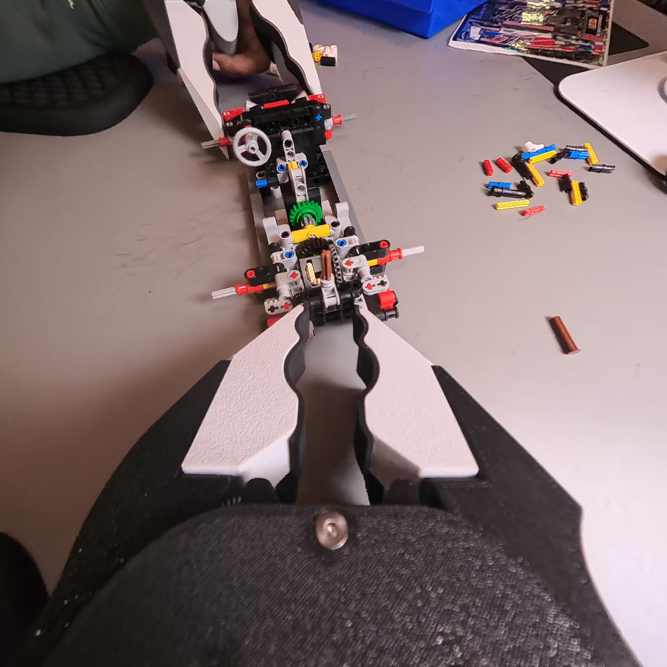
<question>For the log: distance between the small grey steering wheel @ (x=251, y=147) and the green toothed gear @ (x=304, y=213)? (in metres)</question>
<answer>0.058 metres</answer>
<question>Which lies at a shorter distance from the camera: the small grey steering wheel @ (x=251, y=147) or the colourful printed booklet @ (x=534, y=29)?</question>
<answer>the small grey steering wheel</answer>
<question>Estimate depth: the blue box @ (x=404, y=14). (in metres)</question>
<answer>0.317 metres</answer>
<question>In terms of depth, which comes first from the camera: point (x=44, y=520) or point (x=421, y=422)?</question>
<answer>point (x=421, y=422)</answer>
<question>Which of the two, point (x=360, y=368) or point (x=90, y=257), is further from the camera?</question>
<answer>point (x=90, y=257)</answer>
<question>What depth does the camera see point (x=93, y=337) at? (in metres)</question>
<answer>0.180 metres</answer>
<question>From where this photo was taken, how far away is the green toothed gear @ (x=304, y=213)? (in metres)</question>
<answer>0.177 metres</answer>
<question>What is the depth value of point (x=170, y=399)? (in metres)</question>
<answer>0.162 metres</answer>
